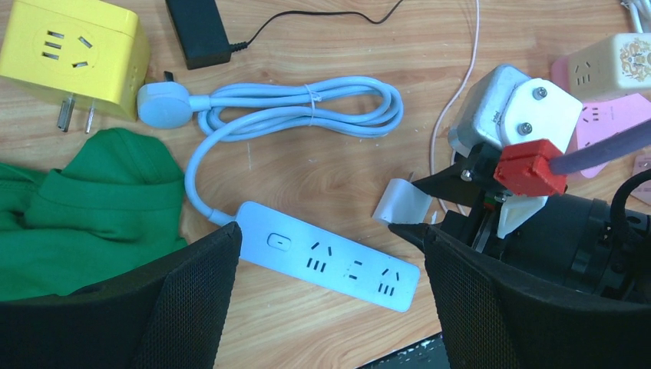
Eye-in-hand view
Suppose two copies of the yellow cube adapter slid sideways at the same speed in opposite directions. Which way, left or right, is the one that exits the photo last going?
right
Would it be false to say the plug is to the right of the yellow cube adapter from the camera's view?
no
When painting this scene from back to front, would the plug be painted after the yellow cube adapter?
no
Which of the plug or the yellow cube adapter could the wrist camera touch with a longer straight move?
the plug
